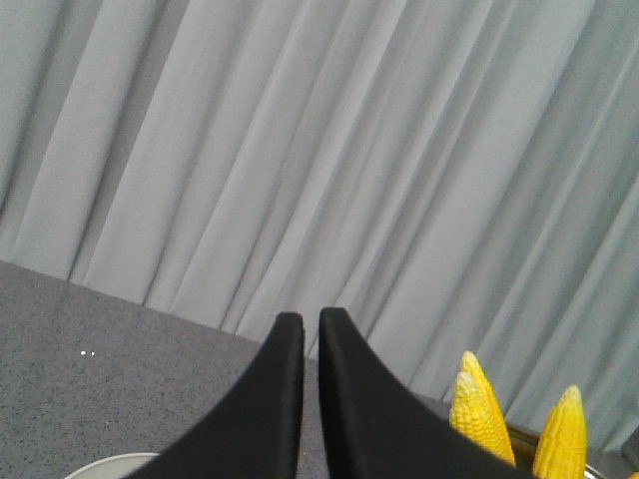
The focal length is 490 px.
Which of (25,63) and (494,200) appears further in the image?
(494,200)

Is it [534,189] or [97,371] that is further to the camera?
[534,189]

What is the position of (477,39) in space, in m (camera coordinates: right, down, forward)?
(0.268, -0.282, 0.788)

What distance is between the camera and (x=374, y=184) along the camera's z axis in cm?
81.7

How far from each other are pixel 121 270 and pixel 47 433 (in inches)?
13.44

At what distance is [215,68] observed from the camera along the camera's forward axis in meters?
0.754

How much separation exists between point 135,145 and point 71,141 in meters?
0.091

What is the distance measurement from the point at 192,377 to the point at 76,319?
18.2 cm

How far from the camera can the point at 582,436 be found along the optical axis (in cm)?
41.7

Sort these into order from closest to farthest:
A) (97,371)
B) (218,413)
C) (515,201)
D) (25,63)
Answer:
(218,413), (97,371), (25,63), (515,201)

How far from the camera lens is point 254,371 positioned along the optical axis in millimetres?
88

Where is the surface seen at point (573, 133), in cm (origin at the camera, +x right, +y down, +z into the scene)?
(44.2, -14.2, 83.2)

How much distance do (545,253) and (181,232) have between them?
0.628 m

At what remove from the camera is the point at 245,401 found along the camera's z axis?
78mm

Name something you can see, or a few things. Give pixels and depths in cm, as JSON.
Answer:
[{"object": "curtain", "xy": [300, 151], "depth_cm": 79.7}]

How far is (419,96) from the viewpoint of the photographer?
0.790m

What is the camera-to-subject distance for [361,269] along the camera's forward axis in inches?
32.66

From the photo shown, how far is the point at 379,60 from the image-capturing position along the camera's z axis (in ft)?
2.529
